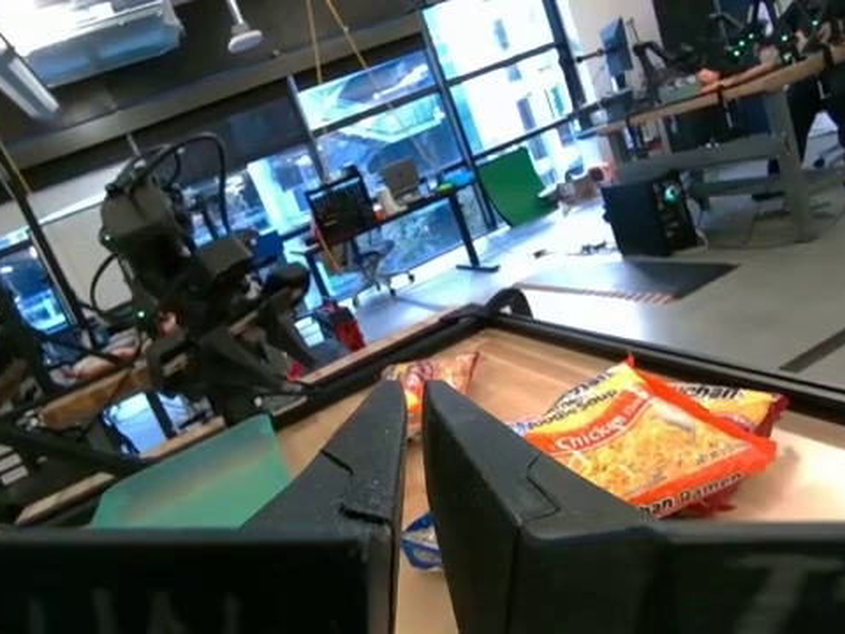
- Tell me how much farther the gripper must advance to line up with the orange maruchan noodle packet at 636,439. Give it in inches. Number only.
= 8.4
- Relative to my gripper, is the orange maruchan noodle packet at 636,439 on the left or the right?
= right
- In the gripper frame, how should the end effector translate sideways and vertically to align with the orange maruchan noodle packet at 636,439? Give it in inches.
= 6.1 to the right; 5.6 down
